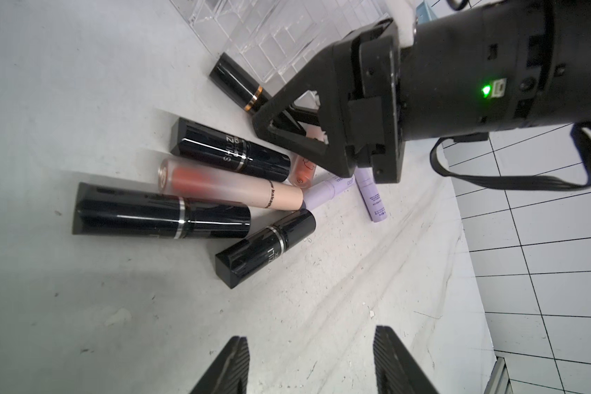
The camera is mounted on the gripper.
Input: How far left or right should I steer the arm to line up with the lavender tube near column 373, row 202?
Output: Right 0.08 m
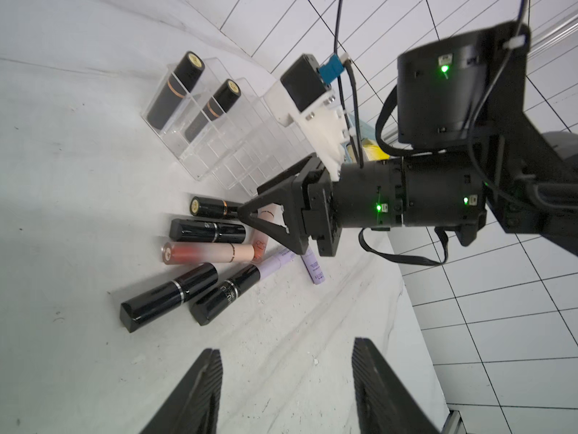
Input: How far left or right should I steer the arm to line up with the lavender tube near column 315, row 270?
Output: Right 0.06 m
